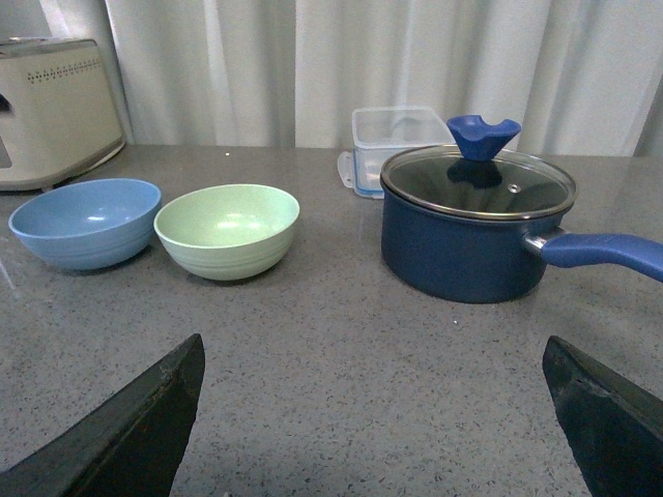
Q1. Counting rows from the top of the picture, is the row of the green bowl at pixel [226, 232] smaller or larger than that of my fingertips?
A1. smaller

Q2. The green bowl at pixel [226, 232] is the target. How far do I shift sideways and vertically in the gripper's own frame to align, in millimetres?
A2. left: 123 mm and down: 133 mm

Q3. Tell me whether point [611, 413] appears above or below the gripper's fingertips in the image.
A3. below

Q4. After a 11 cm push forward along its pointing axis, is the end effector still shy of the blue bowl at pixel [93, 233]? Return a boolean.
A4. true

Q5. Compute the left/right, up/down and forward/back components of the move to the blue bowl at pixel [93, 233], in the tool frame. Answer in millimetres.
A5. left: 218 mm, down: 95 mm and forward: 244 mm

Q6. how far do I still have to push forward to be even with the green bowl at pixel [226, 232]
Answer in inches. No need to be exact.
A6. 13 in

